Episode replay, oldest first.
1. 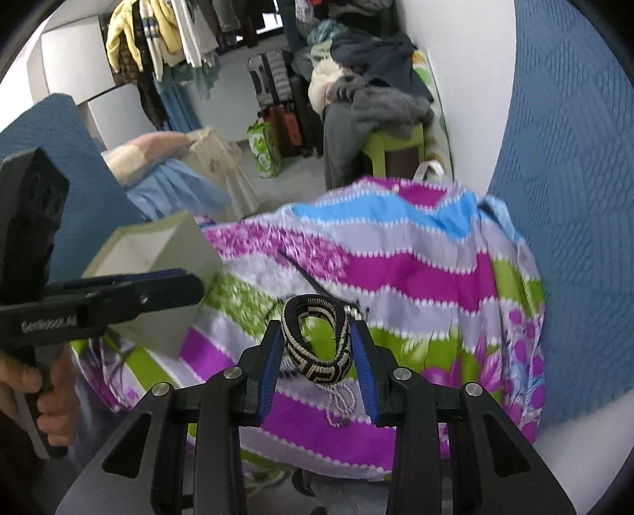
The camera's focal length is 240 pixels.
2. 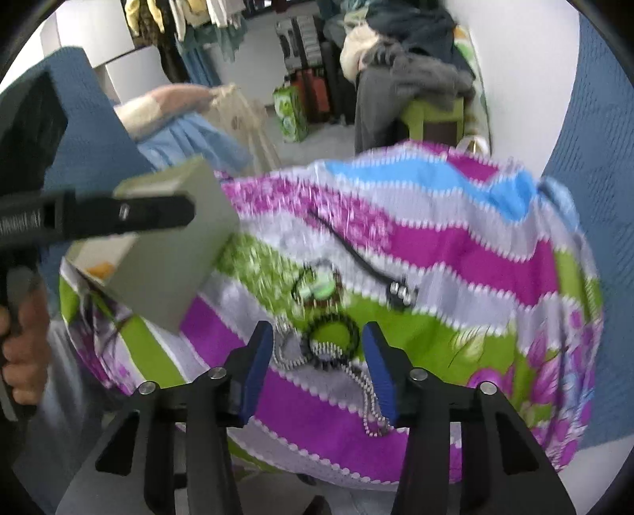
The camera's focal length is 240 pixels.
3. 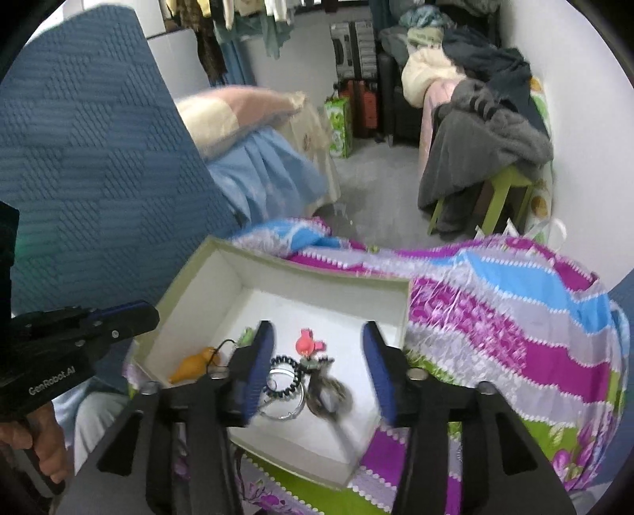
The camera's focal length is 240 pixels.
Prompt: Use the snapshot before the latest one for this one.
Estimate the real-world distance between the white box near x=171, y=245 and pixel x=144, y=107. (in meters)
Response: 0.475 m

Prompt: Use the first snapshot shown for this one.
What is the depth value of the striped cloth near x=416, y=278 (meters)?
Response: 0.289 m

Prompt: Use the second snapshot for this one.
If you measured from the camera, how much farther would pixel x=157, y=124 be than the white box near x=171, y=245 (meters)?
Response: 0.212 m

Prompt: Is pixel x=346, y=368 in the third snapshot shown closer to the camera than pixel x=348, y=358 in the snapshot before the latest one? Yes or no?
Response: No

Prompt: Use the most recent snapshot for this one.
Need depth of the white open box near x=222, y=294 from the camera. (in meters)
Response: 0.321 m

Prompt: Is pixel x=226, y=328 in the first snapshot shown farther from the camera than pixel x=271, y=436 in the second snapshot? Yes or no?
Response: Yes

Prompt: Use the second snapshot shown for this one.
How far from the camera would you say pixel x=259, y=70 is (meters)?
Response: 1.708 m

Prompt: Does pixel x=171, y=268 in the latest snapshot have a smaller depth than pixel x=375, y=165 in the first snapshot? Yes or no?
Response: Yes

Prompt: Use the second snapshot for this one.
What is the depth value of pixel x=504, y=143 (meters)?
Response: 0.459 m

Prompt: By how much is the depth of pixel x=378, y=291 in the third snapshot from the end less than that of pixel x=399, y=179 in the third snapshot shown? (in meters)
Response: 0.884 m

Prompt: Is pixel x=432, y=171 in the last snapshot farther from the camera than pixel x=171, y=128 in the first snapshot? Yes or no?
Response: No

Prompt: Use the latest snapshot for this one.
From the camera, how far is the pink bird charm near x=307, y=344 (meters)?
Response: 0.281 m

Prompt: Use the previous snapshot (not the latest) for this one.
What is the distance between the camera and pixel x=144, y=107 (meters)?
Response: 0.381 m

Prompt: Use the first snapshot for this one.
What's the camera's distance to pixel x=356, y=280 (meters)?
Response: 0.306 m

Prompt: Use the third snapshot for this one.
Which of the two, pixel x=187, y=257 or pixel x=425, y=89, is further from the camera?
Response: Pixel x=425, y=89

